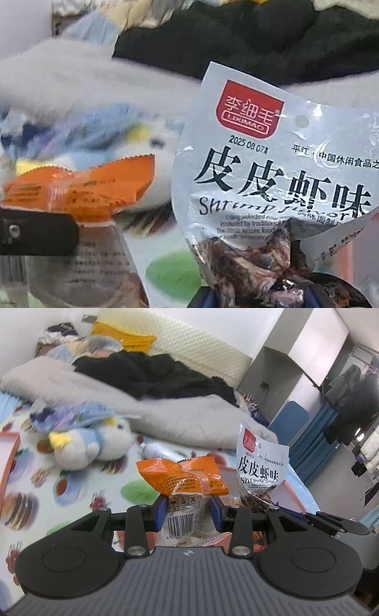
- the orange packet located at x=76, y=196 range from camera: 17.5 cm.
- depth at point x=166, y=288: 43.9 cm.
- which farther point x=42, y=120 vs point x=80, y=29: Point x=80, y=29.
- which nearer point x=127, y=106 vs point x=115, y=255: Point x=115, y=255.
